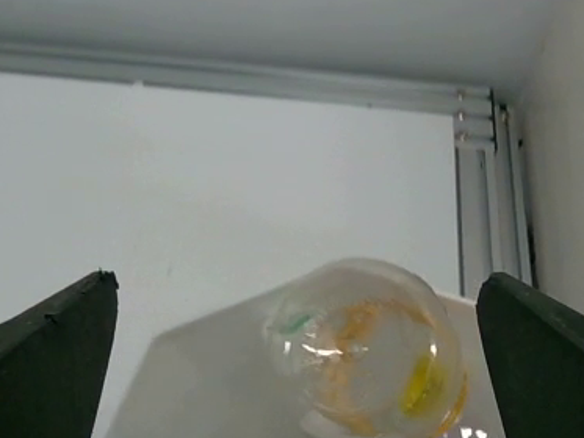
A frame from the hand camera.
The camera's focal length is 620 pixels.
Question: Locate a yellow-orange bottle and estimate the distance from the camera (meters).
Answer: [368, 354], 0.26 m

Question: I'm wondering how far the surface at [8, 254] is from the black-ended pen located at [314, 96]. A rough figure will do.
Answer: I don't see a black-ended pen.

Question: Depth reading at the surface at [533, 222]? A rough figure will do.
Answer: 0.66 m.

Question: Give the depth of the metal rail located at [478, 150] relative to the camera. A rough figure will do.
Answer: 0.66 m.

